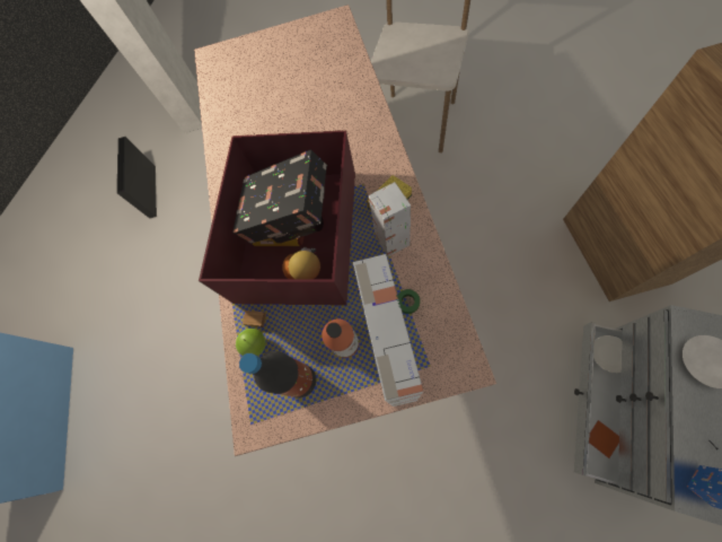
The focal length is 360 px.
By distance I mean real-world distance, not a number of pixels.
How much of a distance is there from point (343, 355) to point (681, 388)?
42.35 inches

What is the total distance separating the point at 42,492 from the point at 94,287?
3.266 feet

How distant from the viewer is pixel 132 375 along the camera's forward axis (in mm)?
1794

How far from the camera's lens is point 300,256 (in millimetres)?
809

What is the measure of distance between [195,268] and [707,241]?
85.83 inches

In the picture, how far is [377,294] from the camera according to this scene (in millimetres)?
549

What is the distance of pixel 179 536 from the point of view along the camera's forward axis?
150.2 cm

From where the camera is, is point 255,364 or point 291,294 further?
point 291,294

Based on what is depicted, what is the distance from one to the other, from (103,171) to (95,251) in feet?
1.971

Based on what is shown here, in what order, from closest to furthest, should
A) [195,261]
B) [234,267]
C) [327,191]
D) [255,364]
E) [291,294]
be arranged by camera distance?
1. [255,364]
2. [291,294]
3. [234,267]
4. [327,191]
5. [195,261]

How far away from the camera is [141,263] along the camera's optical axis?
80.22 inches

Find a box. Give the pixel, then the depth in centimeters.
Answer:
[390, 218], 76.3 centimeters

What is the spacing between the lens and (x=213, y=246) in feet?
2.713

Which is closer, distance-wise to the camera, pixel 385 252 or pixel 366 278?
pixel 366 278

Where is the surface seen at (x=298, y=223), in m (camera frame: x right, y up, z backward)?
(-0.139, 0.106, -0.792)

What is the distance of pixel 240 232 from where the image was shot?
84.2cm

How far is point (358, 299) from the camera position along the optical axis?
894 millimetres

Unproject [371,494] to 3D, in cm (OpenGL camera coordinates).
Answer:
(4.4, -92.3, -147.9)

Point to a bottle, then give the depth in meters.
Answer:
(341, 338), 0.731 meters

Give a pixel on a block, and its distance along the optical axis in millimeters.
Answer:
(254, 318), 886 millimeters
